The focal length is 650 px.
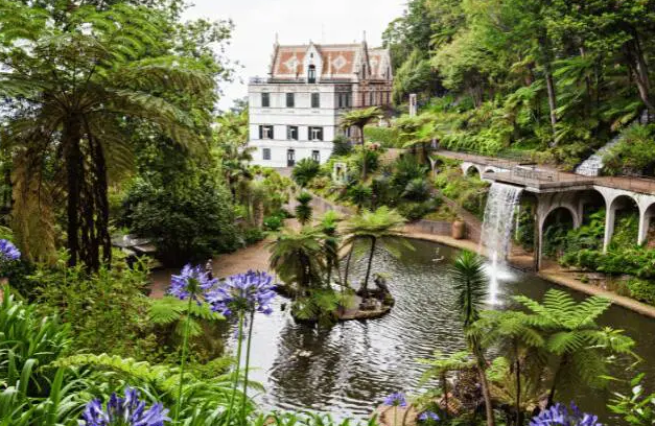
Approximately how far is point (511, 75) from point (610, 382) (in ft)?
79.7

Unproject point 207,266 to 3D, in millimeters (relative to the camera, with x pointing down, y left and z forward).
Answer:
(1332, 2974, 16039)

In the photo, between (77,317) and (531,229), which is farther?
(531,229)

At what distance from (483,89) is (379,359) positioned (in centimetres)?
2684

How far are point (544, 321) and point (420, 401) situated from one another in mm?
2267

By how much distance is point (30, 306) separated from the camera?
563 cm

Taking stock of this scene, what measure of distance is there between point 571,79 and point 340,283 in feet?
46.1

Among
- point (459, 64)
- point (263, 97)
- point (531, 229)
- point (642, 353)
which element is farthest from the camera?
point (263, 97)

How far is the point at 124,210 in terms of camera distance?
19.6 m

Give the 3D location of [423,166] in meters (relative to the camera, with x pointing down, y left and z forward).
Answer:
(-2.16, -4.47, 29.89)

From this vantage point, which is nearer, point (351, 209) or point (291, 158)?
point (351, 209)

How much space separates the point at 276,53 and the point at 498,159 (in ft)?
63.4

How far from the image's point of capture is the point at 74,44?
7560 millimetres

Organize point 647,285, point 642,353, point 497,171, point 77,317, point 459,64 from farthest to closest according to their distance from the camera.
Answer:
point 459,64 > point 497,171 > point 647,285 > point 642,353 > point 77,317

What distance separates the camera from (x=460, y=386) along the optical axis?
9.66m

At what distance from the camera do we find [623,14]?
1884cm

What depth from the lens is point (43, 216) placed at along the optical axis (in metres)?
8.50

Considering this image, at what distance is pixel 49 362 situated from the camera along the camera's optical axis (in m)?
5.09

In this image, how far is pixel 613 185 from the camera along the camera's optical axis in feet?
61.3

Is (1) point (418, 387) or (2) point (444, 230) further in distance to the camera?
(2) point (444, 230)

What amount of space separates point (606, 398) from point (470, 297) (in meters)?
3.57

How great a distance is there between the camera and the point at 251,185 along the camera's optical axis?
77.6 feet

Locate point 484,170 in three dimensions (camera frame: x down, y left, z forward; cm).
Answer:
(-168, -623, 2554)
